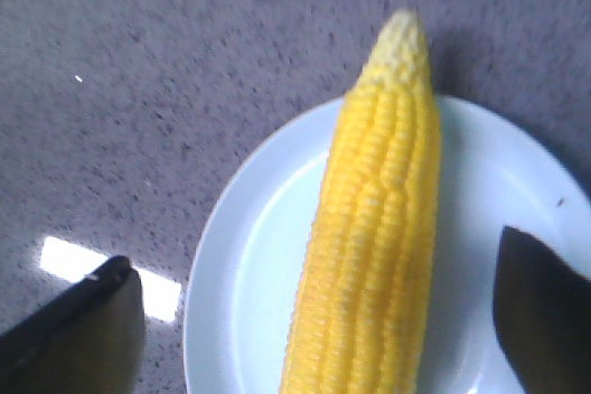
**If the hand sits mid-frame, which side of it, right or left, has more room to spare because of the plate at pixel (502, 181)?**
Left.

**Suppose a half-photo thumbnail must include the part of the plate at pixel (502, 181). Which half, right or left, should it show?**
Right.

